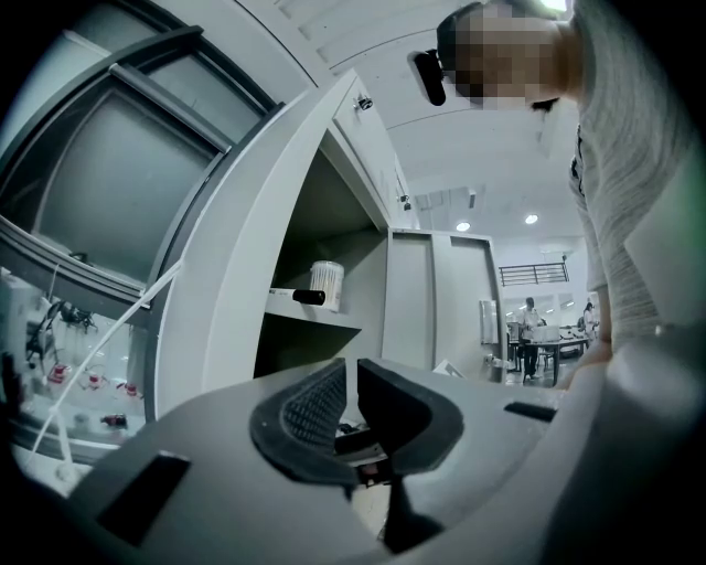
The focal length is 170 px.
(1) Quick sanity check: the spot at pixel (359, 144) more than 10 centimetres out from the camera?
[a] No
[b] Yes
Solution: b
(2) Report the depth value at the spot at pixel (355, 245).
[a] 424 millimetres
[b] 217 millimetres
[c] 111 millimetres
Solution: a
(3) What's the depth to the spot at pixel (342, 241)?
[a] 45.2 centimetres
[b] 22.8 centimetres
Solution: a
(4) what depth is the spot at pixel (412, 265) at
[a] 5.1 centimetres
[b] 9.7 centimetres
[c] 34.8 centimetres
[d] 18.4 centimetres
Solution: c
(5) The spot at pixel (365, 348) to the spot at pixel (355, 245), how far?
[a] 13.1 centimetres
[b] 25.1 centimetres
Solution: b
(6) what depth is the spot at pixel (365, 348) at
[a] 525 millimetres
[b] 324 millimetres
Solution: b
